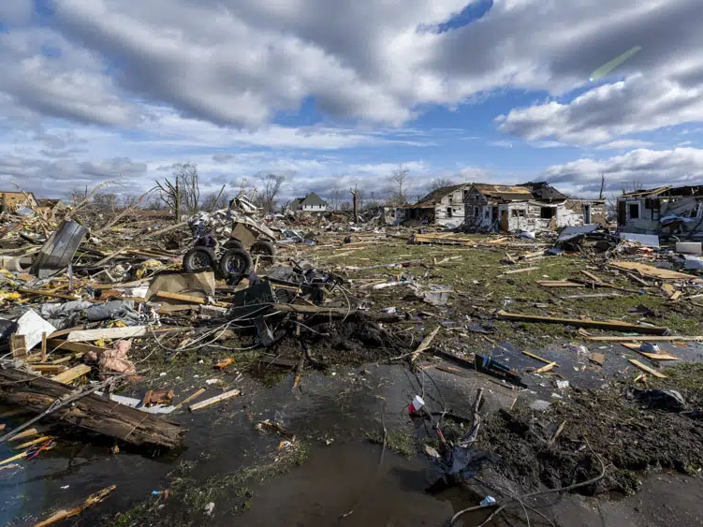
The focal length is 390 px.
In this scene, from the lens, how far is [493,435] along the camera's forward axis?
12.5 ft

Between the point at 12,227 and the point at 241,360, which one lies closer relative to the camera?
the point at 241,360

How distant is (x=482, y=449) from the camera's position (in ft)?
11.7

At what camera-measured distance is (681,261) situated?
14.1 meters

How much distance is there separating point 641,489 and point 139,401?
5263 mm

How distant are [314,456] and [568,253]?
1761 cm

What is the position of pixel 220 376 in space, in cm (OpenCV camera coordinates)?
(-179, 157, 558)

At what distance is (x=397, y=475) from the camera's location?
11.3 feet

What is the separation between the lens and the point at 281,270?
9.76 m

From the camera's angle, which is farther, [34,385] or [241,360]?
[241,360]

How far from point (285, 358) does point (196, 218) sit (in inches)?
392

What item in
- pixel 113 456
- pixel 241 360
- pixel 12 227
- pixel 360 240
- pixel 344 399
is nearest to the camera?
pixel 113 456

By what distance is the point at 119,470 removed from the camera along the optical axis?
3656mm

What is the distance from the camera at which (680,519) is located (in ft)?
8.97

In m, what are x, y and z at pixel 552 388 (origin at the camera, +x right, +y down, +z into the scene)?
(2.61, 1.62, 4.86)

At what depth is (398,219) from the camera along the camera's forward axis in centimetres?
4433

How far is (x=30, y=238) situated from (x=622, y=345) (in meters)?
17.2

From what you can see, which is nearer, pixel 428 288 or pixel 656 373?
pixel 656 373

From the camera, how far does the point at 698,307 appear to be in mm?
8266

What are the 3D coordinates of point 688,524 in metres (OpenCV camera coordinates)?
(2.48, 1.92, 2.69)

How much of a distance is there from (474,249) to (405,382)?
53.5ft

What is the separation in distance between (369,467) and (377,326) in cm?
313

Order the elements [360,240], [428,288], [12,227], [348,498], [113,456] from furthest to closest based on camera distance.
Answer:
1. [360,240]
2. [12,227]
3. [428,288]
4. [113,456]
5. [348,498]
